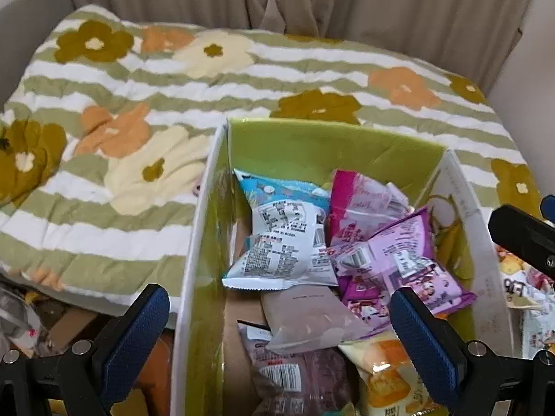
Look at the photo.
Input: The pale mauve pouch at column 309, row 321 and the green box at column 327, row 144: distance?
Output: Roughly 17.3 cm.
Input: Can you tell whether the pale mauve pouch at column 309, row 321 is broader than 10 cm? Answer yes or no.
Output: No.
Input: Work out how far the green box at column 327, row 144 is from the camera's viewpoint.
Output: 28.6 cm, roughly.
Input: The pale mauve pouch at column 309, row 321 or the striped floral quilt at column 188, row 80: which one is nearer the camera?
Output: Looks like the pale mauve pouch.
